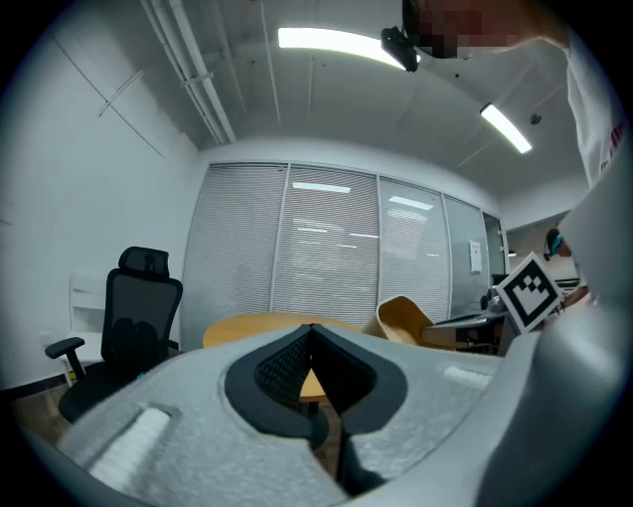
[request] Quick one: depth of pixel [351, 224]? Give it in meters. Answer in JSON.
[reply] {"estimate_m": 1.59}
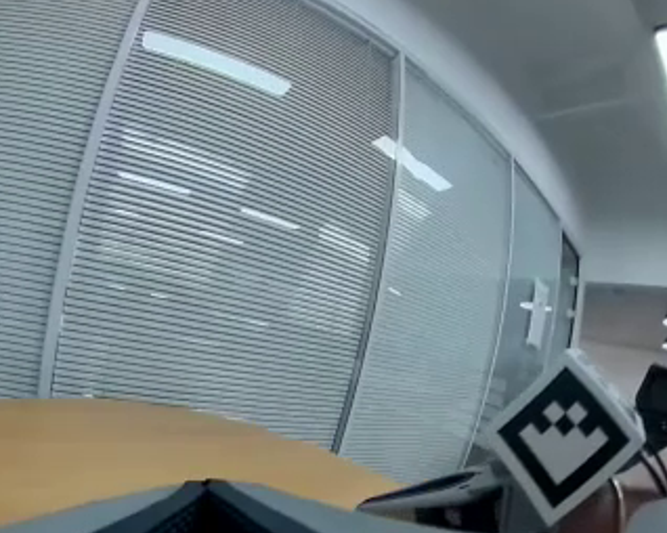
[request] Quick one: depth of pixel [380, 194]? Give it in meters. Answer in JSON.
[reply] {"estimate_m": 1.36}
